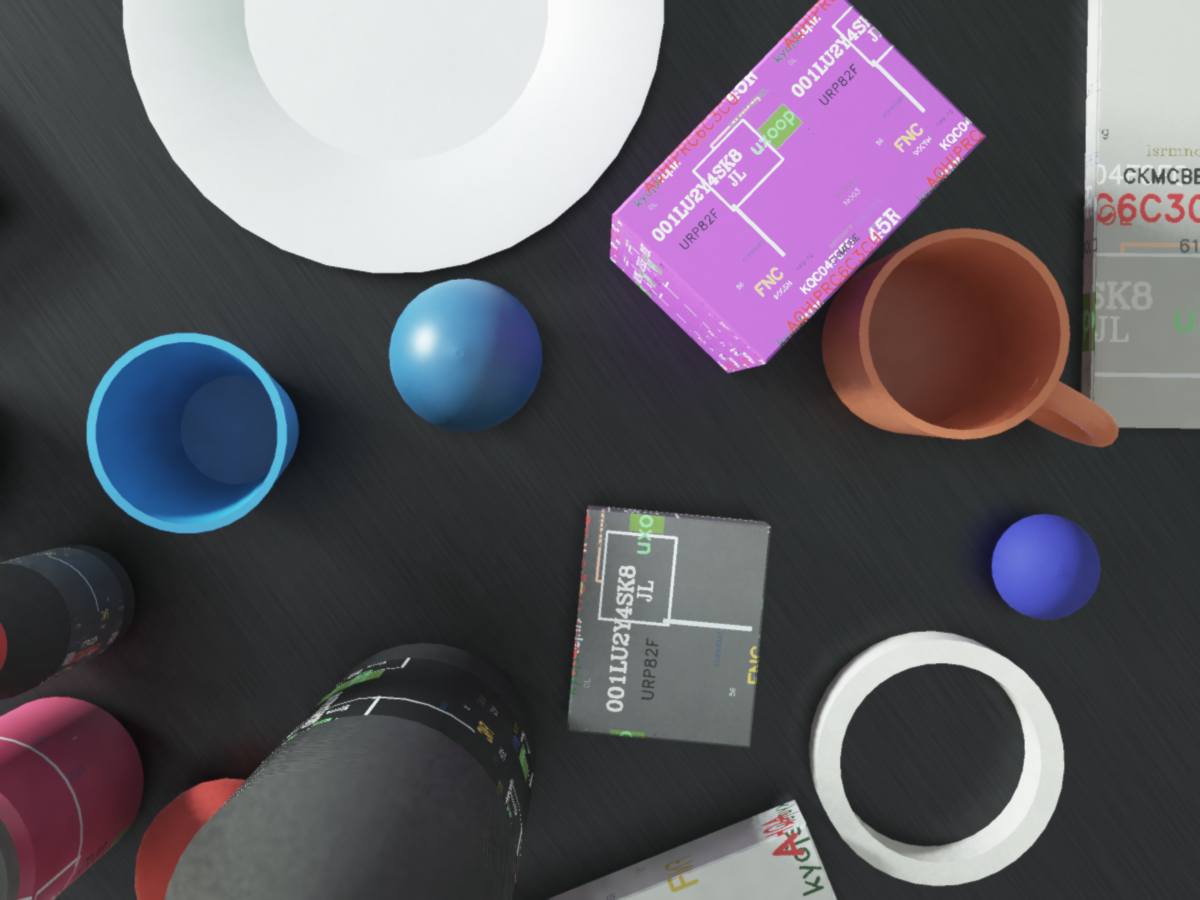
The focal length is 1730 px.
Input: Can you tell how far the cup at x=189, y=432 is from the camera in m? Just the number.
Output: 0.669
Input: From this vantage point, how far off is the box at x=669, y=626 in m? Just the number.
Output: 0.646
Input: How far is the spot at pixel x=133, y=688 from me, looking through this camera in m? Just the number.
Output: 0.676
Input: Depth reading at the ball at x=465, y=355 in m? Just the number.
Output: 0.615
